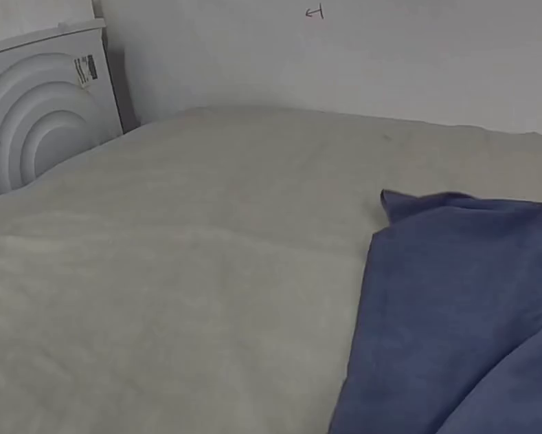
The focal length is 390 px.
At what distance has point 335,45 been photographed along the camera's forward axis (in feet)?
3.162

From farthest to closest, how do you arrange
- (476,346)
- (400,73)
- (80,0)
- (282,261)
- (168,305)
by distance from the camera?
1. (80,0)
2. (400,73)
3. (282,261)
4. (168,305)
5. (476,346)

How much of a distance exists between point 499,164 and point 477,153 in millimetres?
58

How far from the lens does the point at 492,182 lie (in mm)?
506

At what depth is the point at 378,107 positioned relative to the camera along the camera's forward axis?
3.258ft

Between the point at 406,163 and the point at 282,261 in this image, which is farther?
the point at 406,163

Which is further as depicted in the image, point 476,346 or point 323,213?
point 323,213

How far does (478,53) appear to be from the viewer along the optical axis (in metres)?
0.830

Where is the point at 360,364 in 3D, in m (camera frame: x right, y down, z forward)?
(0.058, 0.093, 0.232)

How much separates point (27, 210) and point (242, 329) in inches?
18.20

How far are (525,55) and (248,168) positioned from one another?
0.751 metres

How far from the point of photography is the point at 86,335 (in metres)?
0.286

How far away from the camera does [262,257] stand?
36.0 centimetres

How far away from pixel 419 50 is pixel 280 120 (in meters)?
0.396

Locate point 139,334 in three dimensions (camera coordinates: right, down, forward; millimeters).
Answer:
(-104, 88, 282)

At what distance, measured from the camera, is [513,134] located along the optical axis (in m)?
0.782

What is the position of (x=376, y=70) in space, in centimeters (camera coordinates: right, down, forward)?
(26.5, -38.7, 95.4)

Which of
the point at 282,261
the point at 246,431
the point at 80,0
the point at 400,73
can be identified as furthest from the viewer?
the point at 80,0

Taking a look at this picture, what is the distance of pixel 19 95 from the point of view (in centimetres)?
79.8

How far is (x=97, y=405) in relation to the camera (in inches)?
8.78

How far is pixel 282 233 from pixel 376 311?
0.148 m

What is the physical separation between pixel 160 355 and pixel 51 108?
35.12 inches
